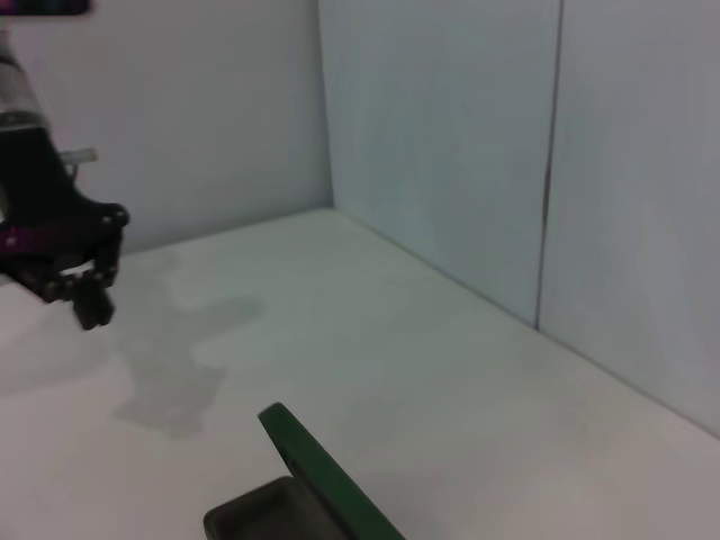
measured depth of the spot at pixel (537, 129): 63.4 centimeters
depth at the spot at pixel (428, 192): 83.1 centimeters
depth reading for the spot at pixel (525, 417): 59.5 centimeters
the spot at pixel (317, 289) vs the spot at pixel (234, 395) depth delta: 19.2 centimeters
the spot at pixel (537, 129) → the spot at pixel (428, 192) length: 21.7 centimeters
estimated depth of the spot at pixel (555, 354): 68.4 centimeters
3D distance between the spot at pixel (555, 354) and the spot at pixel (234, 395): 31.7 centimeters
